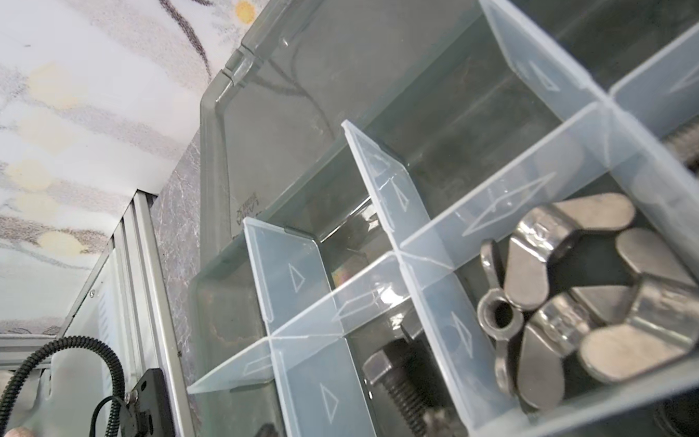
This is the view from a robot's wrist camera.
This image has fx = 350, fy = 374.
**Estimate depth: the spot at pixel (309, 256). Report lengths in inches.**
8.4 inches

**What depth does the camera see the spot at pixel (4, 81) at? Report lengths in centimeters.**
32.5 centimeters

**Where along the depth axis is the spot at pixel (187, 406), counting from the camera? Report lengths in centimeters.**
29.1 centimeters

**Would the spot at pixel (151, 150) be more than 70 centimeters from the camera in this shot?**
no

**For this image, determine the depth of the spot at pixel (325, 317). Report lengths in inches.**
6.2 inches

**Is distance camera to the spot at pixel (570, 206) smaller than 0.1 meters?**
no

